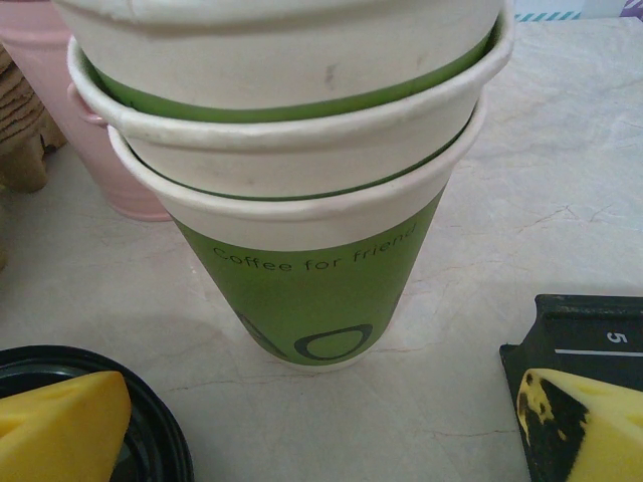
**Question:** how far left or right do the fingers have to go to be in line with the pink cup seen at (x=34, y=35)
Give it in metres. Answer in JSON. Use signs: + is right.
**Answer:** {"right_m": -0.106}

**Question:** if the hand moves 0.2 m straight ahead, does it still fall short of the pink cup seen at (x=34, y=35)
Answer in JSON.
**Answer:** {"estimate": false}

